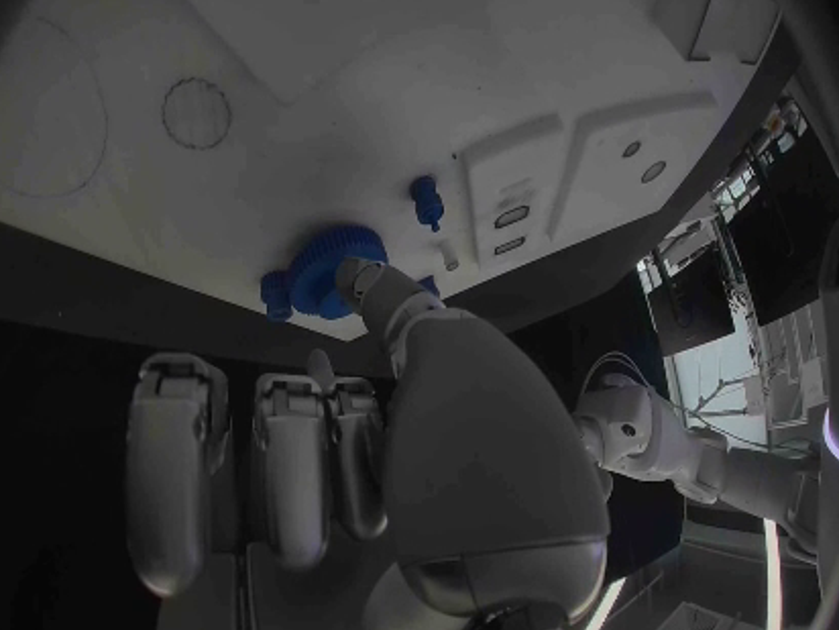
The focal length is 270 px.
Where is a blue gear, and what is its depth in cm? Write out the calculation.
Position in the image: (312, 290)
Opposite edges: (303, 311), (365, 228)
Span in pixels = √((365 − 303)² + (311 − 228)²) = 104 px
Actual span ≈ 5.7 cm
Depth = focal length × actual span / span in pixels = 270 × 5.7 / 104 = 14.8 cm
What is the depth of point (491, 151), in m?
0.108
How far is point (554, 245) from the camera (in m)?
0.225
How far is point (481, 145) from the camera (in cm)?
10.9
